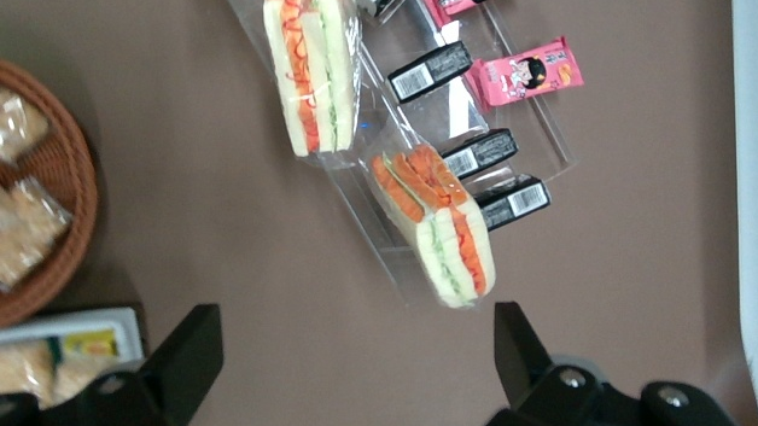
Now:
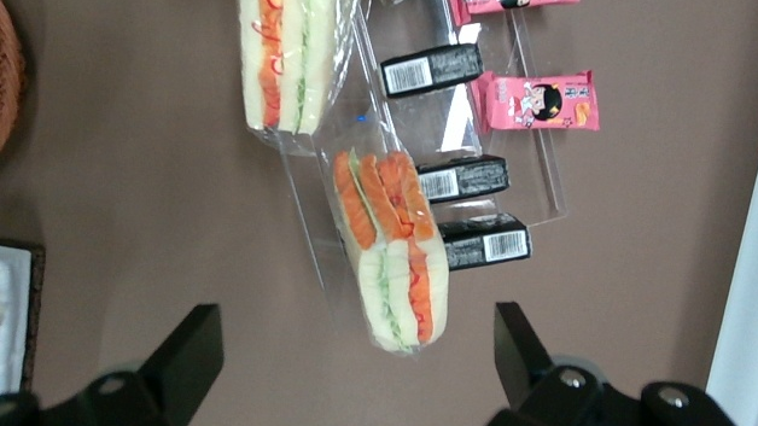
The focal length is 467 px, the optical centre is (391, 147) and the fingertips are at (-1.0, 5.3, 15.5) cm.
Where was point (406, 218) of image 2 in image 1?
[443, 192]
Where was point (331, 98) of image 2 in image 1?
[356, 115]
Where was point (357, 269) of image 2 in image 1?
[415, 240]
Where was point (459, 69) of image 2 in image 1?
[452, 65]
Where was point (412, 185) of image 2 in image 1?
[440, 167]
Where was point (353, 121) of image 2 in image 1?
[376, 129]
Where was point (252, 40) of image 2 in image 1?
[288, 86]
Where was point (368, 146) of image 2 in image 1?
[396, 146]
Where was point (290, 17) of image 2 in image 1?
[314, 62]
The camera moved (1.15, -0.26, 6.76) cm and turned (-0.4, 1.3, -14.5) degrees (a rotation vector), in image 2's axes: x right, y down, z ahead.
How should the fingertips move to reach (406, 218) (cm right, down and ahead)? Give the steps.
In image 1: (443, 192)
Lens distortion: small
Without the rotation = (443, 192) rotated by (0.4, -1.3, 14.5) degrees = (420, 199)
Shift in y = 199 - 218 = -19 px
Pixels from centre = 199 - 147 = 52 px
Depth = (focal length × move down - pixels from centre × move ahead) / shift = (467 × (-0.26) - 52 × 6.76) / (-19) = (-121.42 - 351.52) / (-19) = -472.94 / (-19) = 24.9 cm
Right of the camera = (x - centre x) × depth / focal length = (406 - 391) × 24.9 / 467 = 0.8 cm
Down from the camera = (y - centre y) × depth / focal length = (218 - 147) × 24.9 / 467 = 3.8 cm
Offset = (right, down, depth) - fingertips = (0.8, 3.8, 24.9) - (-1.0, 5.3, 15.5) = (1.8, -1.5, 9.4) cm
Between the fingers? no
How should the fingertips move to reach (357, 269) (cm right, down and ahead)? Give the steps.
In image 1: (415, 240)
Lens distortion: small
Without the rotation = (415, 240) rotated by (0.4, -1.3, 14.5) degrees = (381, 238)
Shift in y = 238 - 269 = -31 px
Pixels from centre = 238 - 147 = 91 px
Depth = (focal length × move down - pixels from centre × move ahead) / shift = (467 × (-0.26) - 91 × 6.76) / (-31) = (-121.42 - 615.16) / (-31) = -736.58 / (-31) = 23.8 cm
Right of the camera = (x - centre x) × depth / focal length = (357 - 391) × 23.8 / 467 = -1.7 cm
Down from the camera = (y - centre y) × depth / focal length = (269 - 147) × 23.8 / 467 = 6.2 cm
Offset = (right, down, depth) - fingertips = (-1.7, 6.2, 23.8) - (-1.0, 5.3, 15.5) = (-0.7, 0.9, 8.3) cm
Between the fingers? no
